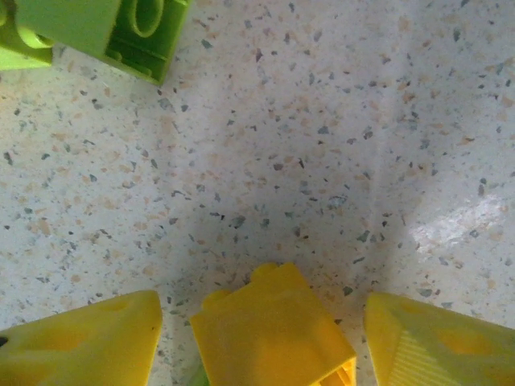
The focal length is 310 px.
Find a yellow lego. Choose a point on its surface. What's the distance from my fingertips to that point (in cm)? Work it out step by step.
Where the fingertips would meet: at (261, 307), depth ≈ 9.3 cm
Yellow lego: at (269, 342), depth ≈ 7.2 cm
Ahead = object depth − fingertip depth = 7.2 − 9.3 = -2.1 cm
Right of the fingertips ≈ 0.2 cm
Down from the fingertips ≈ 0.0 cm
Total distance = √(ahead² + right² + down²) = √((-2.1)² + 0.2² + 0.0²) = 2.1 cm
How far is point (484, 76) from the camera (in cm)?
8.4
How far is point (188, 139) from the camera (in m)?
0.09
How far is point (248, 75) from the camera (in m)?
0.09
